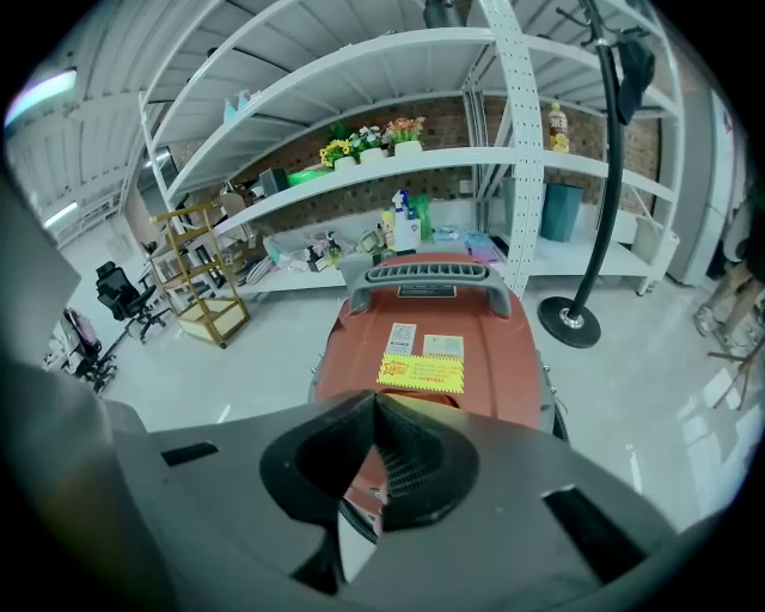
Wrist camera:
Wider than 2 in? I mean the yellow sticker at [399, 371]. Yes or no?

no

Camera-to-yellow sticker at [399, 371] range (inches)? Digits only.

5

